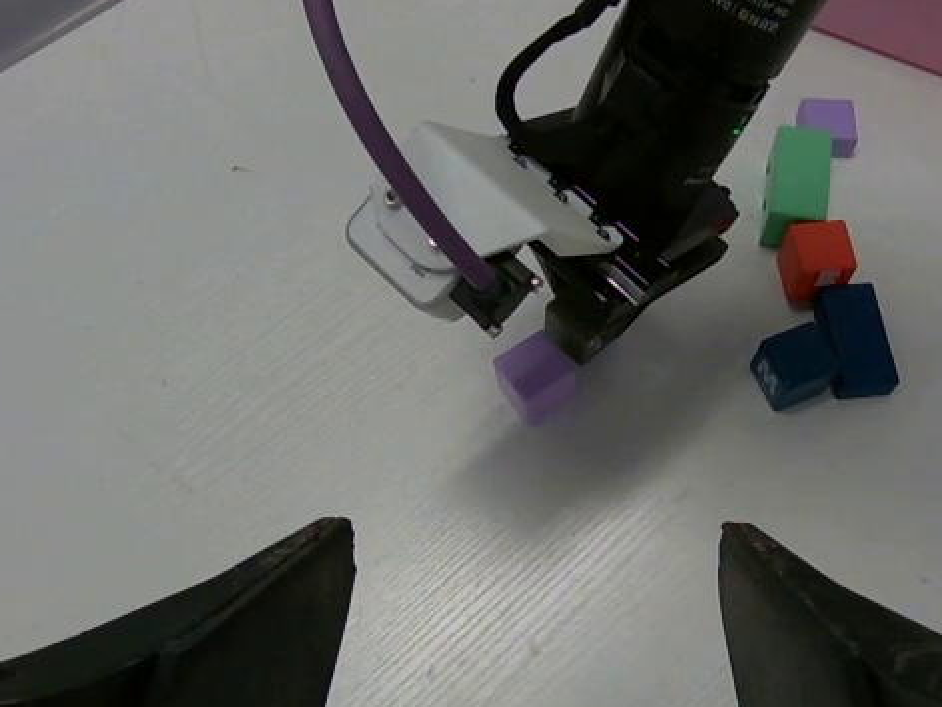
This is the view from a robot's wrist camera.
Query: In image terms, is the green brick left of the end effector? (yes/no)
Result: No
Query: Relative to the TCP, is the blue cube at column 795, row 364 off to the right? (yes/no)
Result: Yes
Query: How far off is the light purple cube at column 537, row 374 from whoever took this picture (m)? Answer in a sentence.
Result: The photo places the light purple cube at column 537, row 374 at a depth of 0.38 m.
